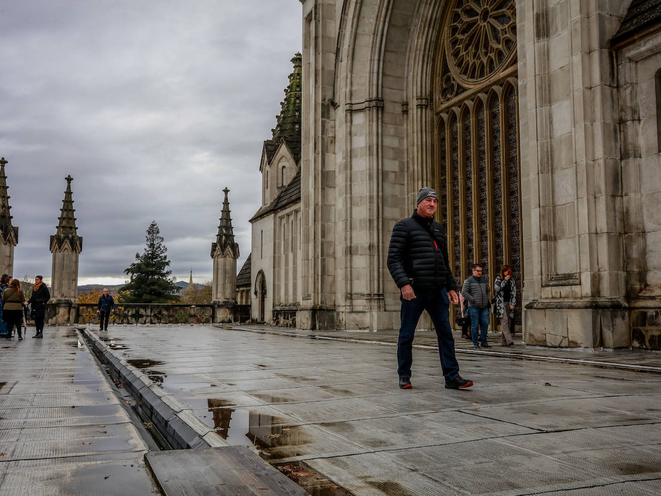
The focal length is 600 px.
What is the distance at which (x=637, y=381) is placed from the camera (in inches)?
238

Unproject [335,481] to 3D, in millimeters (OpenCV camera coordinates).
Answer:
(21, 1034, 2672)

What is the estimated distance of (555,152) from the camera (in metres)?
11.0

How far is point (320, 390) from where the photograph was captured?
5464 millimetres

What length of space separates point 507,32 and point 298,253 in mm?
13619

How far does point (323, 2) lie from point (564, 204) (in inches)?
546

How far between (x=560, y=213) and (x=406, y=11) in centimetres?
1077

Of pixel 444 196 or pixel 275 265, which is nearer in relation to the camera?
pixel 444 196

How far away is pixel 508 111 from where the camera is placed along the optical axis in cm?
1599

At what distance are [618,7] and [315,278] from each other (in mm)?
12124

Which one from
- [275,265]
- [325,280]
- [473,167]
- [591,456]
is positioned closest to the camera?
[591,456]

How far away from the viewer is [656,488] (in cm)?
254

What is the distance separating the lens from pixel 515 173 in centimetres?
1559

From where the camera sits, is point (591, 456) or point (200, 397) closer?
point (591, 456)

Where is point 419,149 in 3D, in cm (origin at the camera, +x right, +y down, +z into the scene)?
(281, -309, 1899)

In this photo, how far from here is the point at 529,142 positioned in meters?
11.5

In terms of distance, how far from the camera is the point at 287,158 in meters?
30.7

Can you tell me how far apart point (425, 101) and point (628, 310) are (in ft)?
35.3

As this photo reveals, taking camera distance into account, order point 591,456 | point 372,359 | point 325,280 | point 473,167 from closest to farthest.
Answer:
point 591,456 < point 372,359 < point 473,167 < point 325,280

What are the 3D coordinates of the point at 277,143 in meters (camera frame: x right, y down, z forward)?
(-2.77, -5.52, 31.78)

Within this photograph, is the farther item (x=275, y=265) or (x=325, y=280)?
(x=275, y=265)

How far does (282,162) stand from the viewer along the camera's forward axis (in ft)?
102

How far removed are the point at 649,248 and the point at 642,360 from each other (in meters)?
2.66
